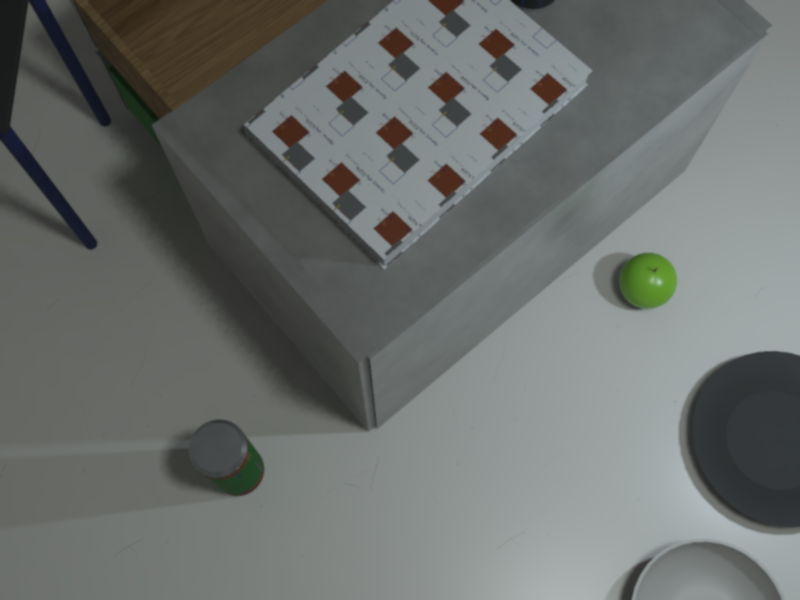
measured depth of the can at (x=226, y=457): 0.91 m
viewer distance to the point at (x=373, y=559): 1.01 m
3D distance between the point at (x=460, y=534) and the can at (x=226, y=457): 0.26 m
dist the point at (x=30, y=24) to the point at (x=369, y=407): 0.65 m
camera-to-point at (x=128, y=414) distance: 1.06 m
further back: the point at (x=2, y=39) or the point at (x=663, y=180): The point at (x=663, y=180)
camera depth of the point at (x=30, y=24): 1.21 m
